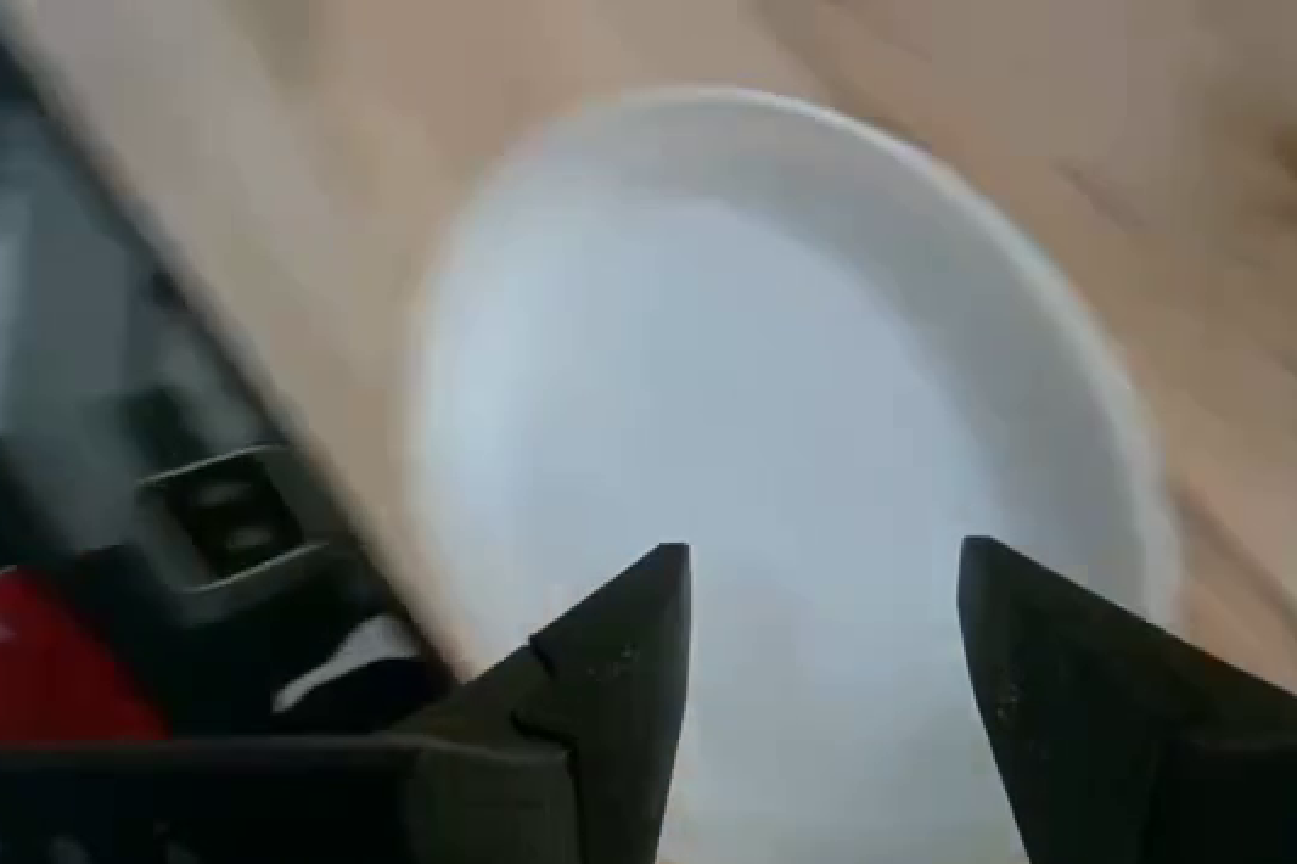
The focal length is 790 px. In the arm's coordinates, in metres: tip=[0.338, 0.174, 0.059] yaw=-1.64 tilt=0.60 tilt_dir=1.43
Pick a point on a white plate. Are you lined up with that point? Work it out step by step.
White plate: at (787, 463)
Spot straight below the gripper: (979, 454)
Gap right in the picture ~ -0.043 m
Gap up in the picture ~ -0.011 m
Picture right, in the arm's axes = (cos(yaw), sin(yaw)) = (cos(-1.64), sin(-1.64)) = (-0.069, -0.998)
Picture up, in the arm's axes = (-sin(yaw), cos(yaw)) = (0.998, -0.069)
Move = gap right * picture right + gap up * picture up = -0.043 * (-0.069, -0.998) + (-0.011) * (0.998, -0.069) = (-0.008, 0.044) m
Goal = tip + move = (0.338, 0.174) + (-0.008, 0.044) = (0.330, 0.218) m
Distance to move = sqrt((-0.008)**2 + 0.044**2) = 0.045 m
Lined up (within 0.02 m)? 0.045 >= 0.02, so no
